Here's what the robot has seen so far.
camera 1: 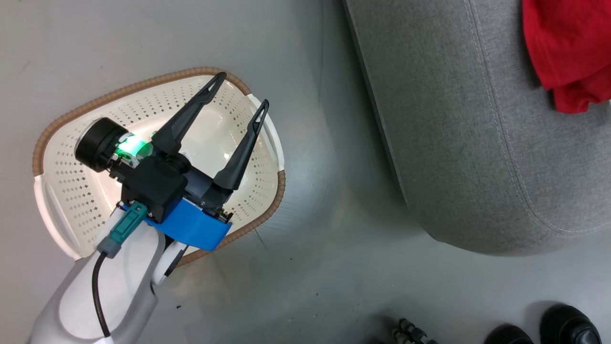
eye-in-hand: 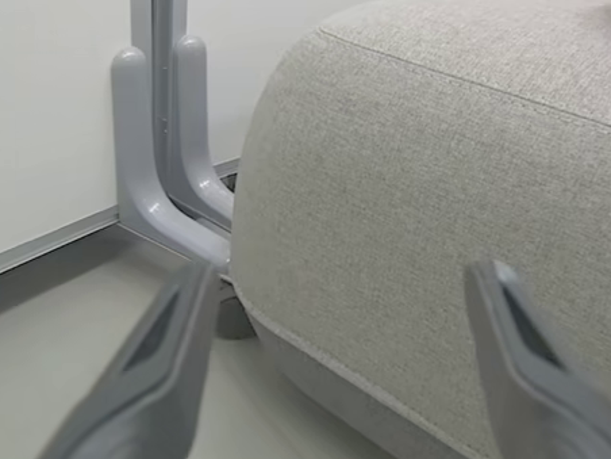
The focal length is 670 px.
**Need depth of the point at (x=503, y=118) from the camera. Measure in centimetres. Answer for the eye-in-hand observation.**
33.7 cm.

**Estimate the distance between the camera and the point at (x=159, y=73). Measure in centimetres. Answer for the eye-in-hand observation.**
68.4 cm.

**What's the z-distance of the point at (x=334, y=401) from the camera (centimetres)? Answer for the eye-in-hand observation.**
49.8 cm.

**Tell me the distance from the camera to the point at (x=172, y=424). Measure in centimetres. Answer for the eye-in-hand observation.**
8.2 cm.

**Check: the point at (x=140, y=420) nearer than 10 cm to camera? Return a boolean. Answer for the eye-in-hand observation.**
True

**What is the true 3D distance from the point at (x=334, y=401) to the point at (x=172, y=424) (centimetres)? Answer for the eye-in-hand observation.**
43.1 cm.

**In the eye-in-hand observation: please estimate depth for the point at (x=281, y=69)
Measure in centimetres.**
44.9 cm.

